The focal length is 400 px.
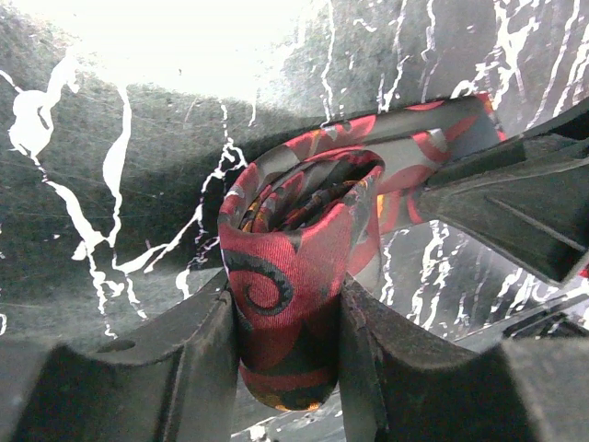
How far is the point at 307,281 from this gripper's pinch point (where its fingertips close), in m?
0.041

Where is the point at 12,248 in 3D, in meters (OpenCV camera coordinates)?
(-0.099, 0.010, 0.137)

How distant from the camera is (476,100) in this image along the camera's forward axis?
0.238 metres

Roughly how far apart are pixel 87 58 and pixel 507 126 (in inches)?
10.23

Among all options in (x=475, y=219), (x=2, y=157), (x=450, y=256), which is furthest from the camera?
(x=450, y=256)

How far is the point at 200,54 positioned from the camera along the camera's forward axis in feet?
0.485

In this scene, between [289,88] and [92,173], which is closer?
[92,173]

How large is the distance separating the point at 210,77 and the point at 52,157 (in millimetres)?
63

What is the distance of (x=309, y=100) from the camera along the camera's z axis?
0.593 feet

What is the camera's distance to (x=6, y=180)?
129 millimetres

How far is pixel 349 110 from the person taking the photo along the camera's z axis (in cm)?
19.5

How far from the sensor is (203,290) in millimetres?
113

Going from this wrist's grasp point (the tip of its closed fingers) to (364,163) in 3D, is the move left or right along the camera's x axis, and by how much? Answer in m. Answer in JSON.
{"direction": "right", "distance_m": 0.035}

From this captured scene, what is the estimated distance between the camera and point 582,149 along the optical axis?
16.7 centimetres

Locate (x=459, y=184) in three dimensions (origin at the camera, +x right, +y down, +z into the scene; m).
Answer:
(0.084, -0.018, 0.202)

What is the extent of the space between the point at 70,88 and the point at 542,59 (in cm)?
28.6

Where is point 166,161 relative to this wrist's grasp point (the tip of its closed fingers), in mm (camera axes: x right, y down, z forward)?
(-47, -42, 6)

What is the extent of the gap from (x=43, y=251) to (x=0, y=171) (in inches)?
1.25

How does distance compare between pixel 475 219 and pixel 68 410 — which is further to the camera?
pixel 475 219

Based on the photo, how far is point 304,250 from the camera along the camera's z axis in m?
0.105

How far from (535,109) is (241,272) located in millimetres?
275

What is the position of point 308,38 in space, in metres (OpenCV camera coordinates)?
(0.006, -0.078, 0.169)

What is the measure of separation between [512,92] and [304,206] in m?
0.197

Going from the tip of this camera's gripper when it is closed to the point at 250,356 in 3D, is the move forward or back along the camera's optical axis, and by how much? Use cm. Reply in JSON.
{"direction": "back", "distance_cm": 2.9}

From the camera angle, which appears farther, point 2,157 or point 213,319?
point 2,157

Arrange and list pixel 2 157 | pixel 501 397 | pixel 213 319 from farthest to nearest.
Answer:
pixel 2 157, pixel 213 319, pixel 501 397

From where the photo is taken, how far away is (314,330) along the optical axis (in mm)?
115
